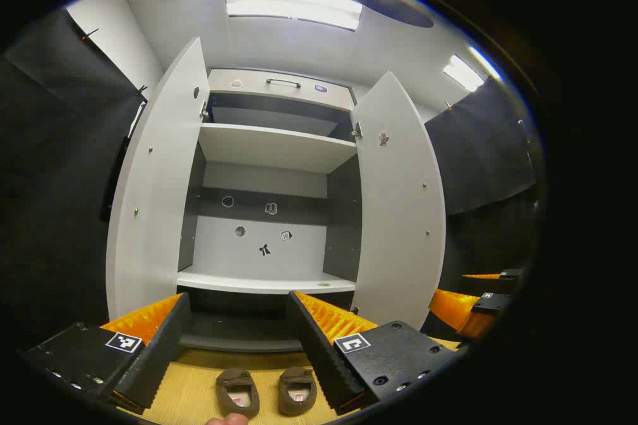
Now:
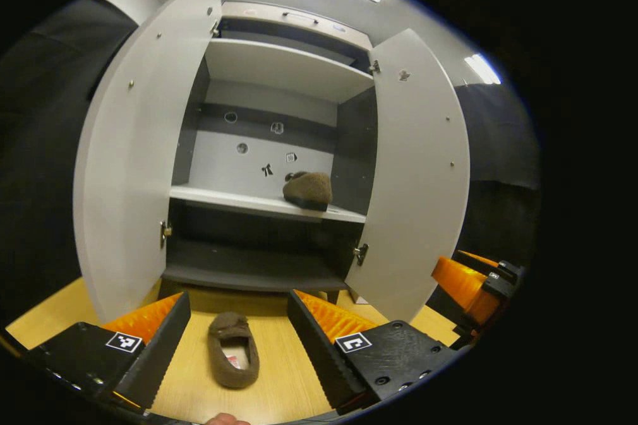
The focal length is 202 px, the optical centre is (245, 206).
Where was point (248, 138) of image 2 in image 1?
[245, 221]
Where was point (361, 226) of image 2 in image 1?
[351, 293]
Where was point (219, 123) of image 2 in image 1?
[217, 208]
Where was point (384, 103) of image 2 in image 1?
[366, 172]
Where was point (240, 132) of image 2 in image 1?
[237, 215]
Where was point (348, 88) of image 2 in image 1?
[334, 158]
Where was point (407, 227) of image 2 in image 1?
[392, 292]
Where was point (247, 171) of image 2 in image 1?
[245, 253]
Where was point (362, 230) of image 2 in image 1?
[353, 297]
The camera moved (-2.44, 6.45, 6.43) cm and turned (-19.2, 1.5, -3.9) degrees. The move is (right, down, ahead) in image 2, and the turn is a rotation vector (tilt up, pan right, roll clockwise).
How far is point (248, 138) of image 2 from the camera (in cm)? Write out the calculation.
Match in image 1: (245, 221)
Lens distortion: too large to triangulate
Depth by eye ≈ 63.3 cm
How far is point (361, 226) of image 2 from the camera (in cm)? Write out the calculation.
Match in image 1: (351, 293)
Lens distortion: too large to triangulate
Depth by eye ≈ 43.6 cm
